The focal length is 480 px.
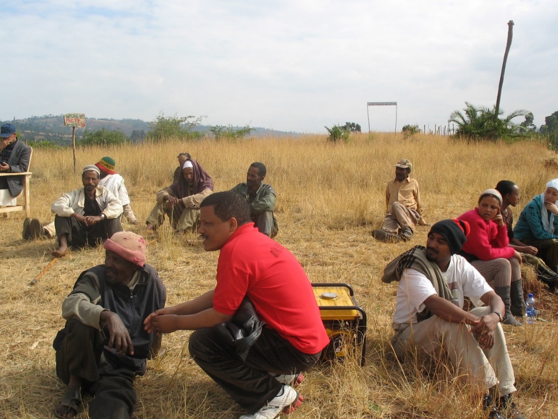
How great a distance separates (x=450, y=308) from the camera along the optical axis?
2.90 m

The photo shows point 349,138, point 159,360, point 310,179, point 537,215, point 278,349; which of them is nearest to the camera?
point 278,349

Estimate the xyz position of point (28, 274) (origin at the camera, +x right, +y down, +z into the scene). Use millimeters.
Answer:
(-2776, 721, 5286)

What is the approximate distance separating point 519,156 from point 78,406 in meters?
14.0

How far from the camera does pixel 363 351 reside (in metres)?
3.28

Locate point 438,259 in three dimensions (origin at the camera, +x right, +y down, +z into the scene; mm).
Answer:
(1064, 334, 3204)

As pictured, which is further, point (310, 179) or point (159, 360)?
point (310, 179)

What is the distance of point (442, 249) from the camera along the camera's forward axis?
124 inches

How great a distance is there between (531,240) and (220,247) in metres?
4.19

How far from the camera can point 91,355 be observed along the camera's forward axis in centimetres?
274

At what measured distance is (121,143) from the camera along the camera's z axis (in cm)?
1600

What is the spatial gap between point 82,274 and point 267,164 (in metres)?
10.2

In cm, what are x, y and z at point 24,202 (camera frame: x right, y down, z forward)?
(-453, -13, 855)

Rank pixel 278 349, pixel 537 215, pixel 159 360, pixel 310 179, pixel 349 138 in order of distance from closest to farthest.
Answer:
pixel 278 349 < pixel 159 360 < pixel 537 215 < pixel 310 179 < pixel 349 138

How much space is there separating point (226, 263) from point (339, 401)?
3.79 ft

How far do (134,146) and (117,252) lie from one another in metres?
13.5

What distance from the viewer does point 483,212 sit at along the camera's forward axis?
14.6ft

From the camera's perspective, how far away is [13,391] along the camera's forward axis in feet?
9.88

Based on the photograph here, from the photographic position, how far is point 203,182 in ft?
24.3

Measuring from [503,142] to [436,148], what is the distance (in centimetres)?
327

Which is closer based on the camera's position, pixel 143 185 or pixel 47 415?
pixel 47 415

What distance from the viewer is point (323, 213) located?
812 cm
